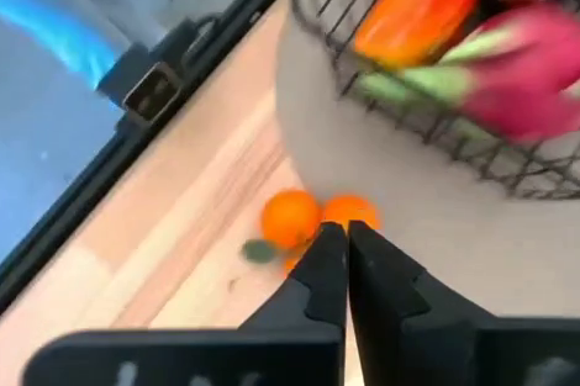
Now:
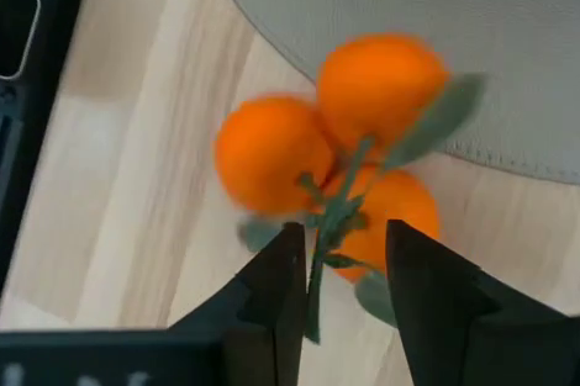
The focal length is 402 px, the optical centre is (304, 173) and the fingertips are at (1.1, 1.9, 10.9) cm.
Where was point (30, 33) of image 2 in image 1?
[166, 104]
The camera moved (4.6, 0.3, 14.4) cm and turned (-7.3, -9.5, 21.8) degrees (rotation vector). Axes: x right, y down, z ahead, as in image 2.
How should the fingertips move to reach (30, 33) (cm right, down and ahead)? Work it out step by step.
In image 1: (166, 104)
Lens distortion: small
Without the rotation = (166, 104) rotated by (7.3, 9.5, -21.8) degrees = (209, 99)
Parallax in x = 209 - 30 = 179 px
Pixels from centre = 209 - 304 = -95 px
Depth = (focal length * move right - pixels from centre * move ahead) / parallax = (402 * 4.6 - (-95) * 14.4) / 179 = (1849.2 - (-1368)) / 179 = 3217.2 / 179 = 18.0 cm
Right of the camera: about -12.5 cm
Down from the camera: about -6.4 cm
Offset = (right, down, depth) - fingertips = (-12.5, -6.4, 18.0) - (1.1, 1.9, 10.9) = (-13.6, -8.3, 7.1) cm
Would the fingertips close on that exact spot? no
